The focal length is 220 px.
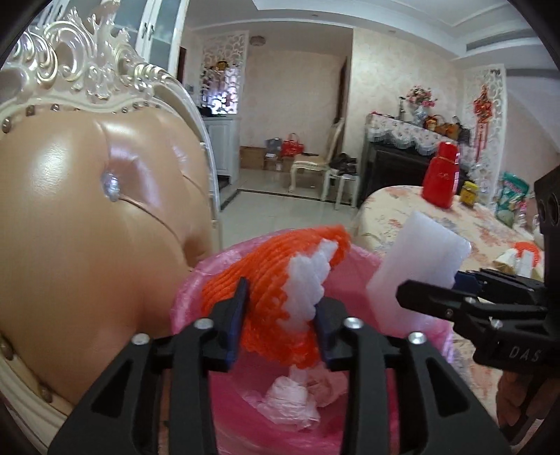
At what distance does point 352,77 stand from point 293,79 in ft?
5.066

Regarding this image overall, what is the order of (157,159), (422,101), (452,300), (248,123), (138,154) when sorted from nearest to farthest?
(452,300) < (138,154) < (157,159) < (422,101) < (248,123)

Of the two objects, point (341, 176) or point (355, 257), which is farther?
point (341, 176)

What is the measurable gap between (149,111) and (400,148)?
2.590 meters

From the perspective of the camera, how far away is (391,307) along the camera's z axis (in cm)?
13.1

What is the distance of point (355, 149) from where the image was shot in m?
2.498

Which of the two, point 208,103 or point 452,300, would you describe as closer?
point 452,300

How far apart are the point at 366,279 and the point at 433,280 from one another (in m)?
0.134

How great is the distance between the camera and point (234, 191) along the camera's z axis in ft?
9.193

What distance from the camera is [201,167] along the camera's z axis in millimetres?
323

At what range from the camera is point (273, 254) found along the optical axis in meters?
0.111

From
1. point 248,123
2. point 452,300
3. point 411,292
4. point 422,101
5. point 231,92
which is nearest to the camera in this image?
point 452,300

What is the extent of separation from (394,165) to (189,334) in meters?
2.517

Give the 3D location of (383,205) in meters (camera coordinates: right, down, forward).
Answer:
(0.283, -0.069, 0.536)

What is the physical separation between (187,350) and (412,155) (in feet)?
8.957

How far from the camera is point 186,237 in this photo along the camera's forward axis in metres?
0.227

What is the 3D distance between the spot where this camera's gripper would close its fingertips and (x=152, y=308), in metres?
0.100

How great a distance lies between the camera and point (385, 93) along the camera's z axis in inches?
82.56

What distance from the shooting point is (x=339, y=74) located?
3027mm

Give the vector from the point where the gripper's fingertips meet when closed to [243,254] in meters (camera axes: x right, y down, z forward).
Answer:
(-0.037, -0.010, 0.091)

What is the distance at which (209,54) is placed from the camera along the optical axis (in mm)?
2367

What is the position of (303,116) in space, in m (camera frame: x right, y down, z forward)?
(0.439, -2.088, 3.540)

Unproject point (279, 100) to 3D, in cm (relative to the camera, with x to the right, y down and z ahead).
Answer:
(0.5, -240.2, 346.3)

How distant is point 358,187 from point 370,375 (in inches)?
104.99

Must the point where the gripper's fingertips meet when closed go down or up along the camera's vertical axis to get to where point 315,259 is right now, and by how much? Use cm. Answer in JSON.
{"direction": "up", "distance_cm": 2.1}

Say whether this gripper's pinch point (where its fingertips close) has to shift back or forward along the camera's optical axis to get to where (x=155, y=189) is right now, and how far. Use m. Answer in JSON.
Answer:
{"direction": "forward", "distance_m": 0.043}

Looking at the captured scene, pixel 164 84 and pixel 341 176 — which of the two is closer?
pixel 164 84
